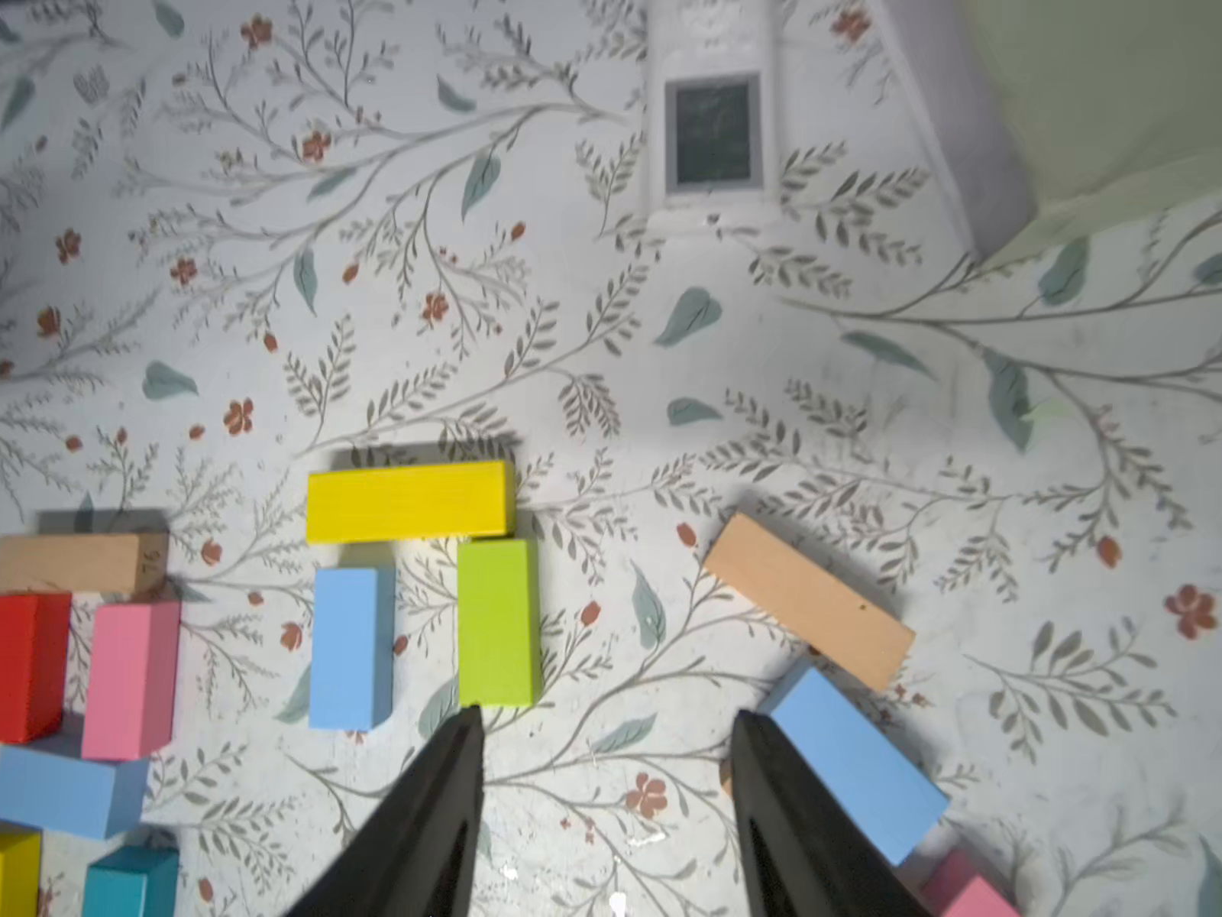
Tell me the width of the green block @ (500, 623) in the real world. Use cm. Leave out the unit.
3.3
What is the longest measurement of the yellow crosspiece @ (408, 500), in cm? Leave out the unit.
9.2
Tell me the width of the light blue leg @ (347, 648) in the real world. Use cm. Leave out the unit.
3.2
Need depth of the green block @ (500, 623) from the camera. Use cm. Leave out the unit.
20.5
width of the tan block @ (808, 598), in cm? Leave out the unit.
2.6
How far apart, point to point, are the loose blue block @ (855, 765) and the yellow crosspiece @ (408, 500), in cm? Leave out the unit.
19.5
